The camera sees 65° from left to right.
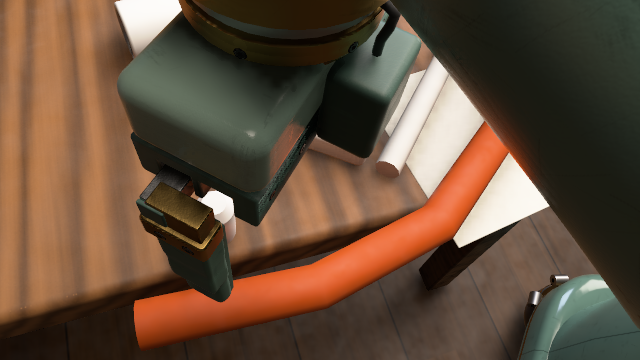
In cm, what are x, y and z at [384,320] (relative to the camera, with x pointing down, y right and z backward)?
(33.7, 15.5, -120.3)

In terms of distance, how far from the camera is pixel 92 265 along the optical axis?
1.531 ft

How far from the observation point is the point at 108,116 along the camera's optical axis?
0.546 meters

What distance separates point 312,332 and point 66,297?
2.588ft

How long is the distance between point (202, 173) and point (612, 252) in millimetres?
118

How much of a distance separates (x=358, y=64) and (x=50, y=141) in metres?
0.471

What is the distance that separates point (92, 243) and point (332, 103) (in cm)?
39.4

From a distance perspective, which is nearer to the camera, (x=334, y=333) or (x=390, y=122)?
(x=390, y=122)

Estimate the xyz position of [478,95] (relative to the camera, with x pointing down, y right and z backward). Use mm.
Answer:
(-11, 22, -68)

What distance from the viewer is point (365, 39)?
14.6cm

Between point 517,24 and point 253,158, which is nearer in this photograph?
point 517,24

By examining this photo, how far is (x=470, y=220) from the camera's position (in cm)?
53.5

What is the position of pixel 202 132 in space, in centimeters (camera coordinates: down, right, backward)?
(-1.2, -3.1, -13.1)

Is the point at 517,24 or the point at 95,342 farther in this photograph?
the point at 95,342

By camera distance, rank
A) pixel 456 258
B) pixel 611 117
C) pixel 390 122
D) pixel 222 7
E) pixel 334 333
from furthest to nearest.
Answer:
pixel 334 333
pixel 456 258
pixel 390 122
pixel 222 7
pixel 611 117

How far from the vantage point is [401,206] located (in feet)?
1.758

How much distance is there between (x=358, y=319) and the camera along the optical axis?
1196mm

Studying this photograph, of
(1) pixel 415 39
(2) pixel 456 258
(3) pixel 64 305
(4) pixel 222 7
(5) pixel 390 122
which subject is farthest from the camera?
(2) pixel 456 258

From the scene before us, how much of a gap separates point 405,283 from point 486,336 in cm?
22.8

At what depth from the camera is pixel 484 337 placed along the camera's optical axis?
3.976 feet

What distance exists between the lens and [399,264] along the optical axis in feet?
1.577

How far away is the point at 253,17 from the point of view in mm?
121

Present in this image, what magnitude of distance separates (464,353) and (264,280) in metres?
0.899
